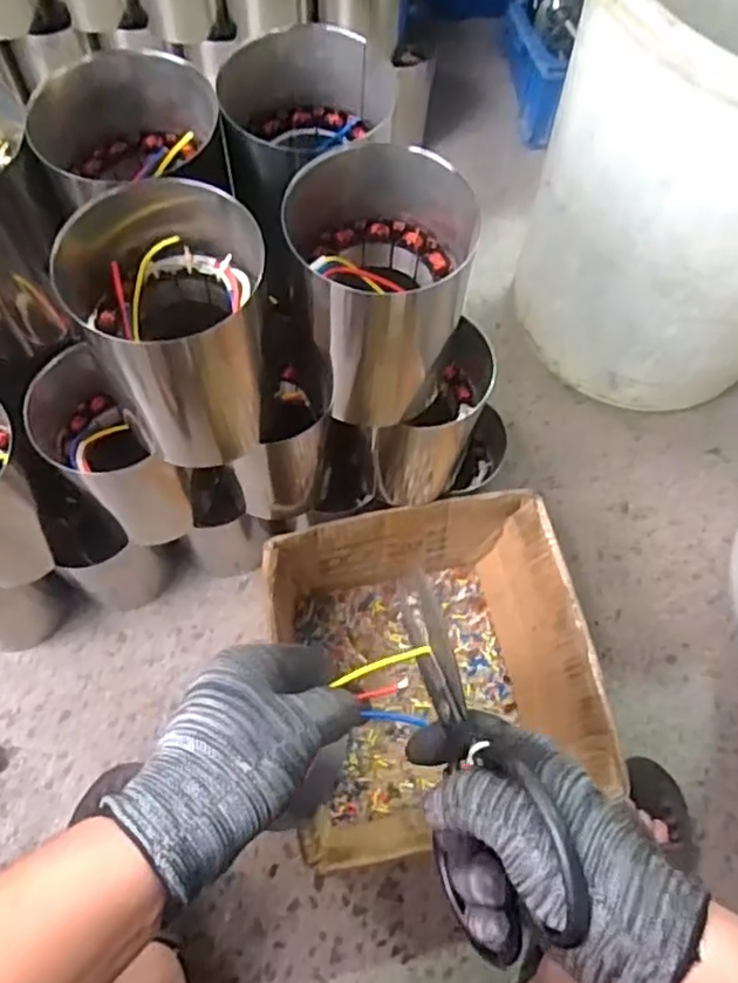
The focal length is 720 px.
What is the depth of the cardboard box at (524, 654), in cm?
73.2
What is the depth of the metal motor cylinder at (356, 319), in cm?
52.9
